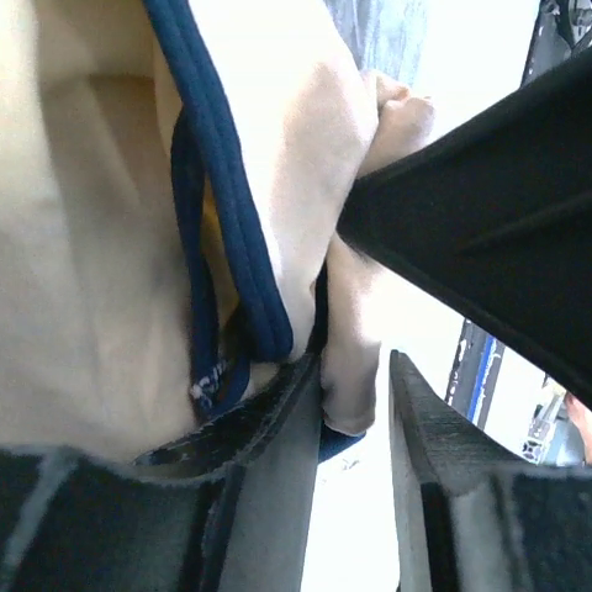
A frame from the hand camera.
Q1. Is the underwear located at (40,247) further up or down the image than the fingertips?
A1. up

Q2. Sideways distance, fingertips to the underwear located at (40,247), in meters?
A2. left 0.042

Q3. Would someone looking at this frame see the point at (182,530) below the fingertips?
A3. yes

